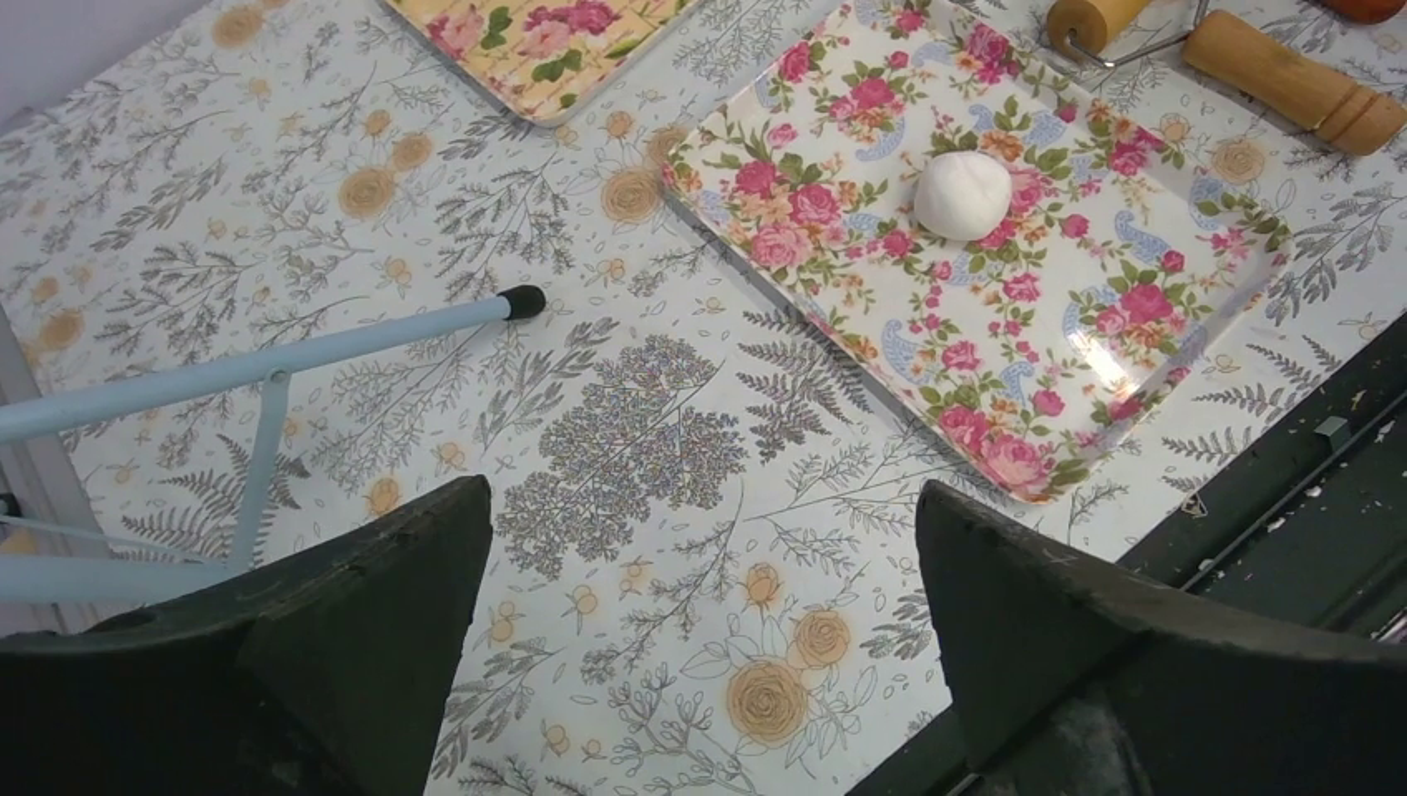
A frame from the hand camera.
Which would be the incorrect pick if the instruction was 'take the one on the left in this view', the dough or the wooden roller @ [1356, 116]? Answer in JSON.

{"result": "the wooden roller"}

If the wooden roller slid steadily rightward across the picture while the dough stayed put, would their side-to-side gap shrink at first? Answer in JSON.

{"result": "no"}

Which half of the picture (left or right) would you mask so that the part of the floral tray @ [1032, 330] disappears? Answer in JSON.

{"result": "right"}

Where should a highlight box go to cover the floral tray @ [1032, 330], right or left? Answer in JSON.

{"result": "right"}

